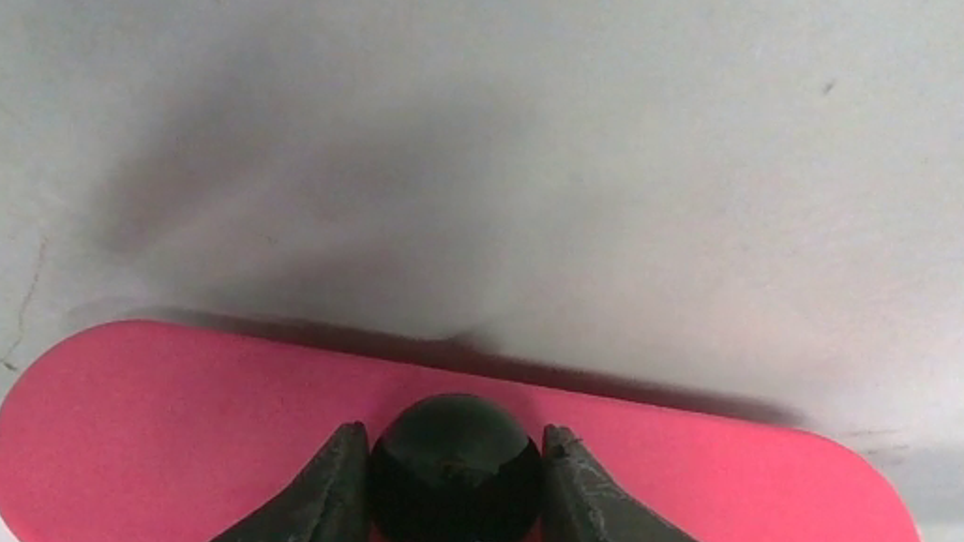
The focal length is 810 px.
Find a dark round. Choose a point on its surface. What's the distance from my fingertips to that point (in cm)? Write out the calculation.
Where the fingertips would meet: pixel (458, 437), depth ~ 14.9 cm
Dark round: pixel (454, 460), depth ~ 13.2 cm
Ahead = object depth - fingertip depth = 13.2 - 14.9 = -1.7 cm
Right of the fingertips ~ 0.0 cm
Down from the fingertips ~ 0.2 cm
Total distance = sqrt(ahead**2 + right**2 + down**2) = sqrt((-1.7)**2 + 0.0**2 + 0.2**2) = 1.7 cm
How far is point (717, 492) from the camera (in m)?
0.16
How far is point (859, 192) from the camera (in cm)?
10.4
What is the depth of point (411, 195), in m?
0.12
